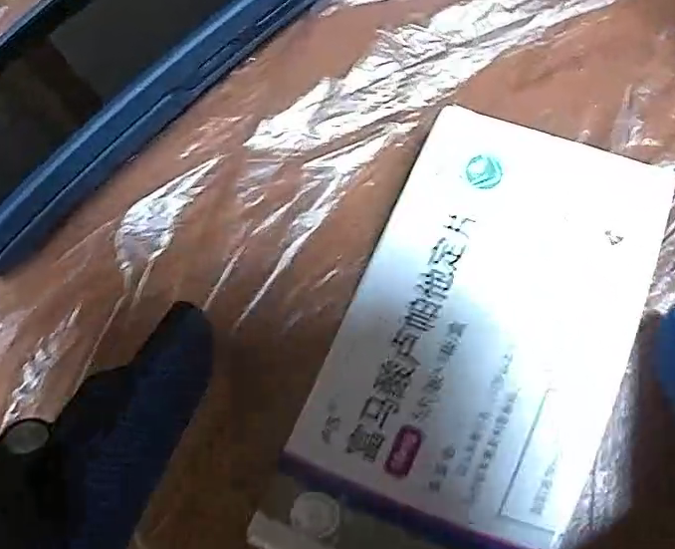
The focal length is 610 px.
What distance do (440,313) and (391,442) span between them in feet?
0.08

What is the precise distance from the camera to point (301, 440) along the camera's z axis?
0.10 metres

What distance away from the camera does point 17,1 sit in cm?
18.2

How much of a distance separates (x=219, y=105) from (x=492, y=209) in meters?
0.08

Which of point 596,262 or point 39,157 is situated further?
point 39,157

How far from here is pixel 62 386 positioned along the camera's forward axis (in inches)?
5.28

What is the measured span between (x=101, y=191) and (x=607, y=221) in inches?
4.67

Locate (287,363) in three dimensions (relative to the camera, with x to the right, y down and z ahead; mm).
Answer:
(-11, 18, 126)

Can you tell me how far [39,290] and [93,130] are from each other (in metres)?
0.04

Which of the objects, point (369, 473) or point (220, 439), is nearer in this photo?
point (369, 473)

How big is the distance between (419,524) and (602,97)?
4.04 inches

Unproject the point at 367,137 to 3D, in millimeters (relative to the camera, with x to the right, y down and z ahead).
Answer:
(7, -31, 138)

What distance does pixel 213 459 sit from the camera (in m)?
0.12

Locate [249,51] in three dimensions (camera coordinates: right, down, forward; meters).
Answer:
(-0.024, -0.056, 0.149)

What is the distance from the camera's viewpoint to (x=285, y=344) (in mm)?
127

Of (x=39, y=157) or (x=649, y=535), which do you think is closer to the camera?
(x=649, y=535)

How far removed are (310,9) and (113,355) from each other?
101 mm

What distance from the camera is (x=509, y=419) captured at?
0.10 metres

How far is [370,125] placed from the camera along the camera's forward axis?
0.455 ft

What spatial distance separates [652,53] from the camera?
0.13 metres

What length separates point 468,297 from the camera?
4.20 inches
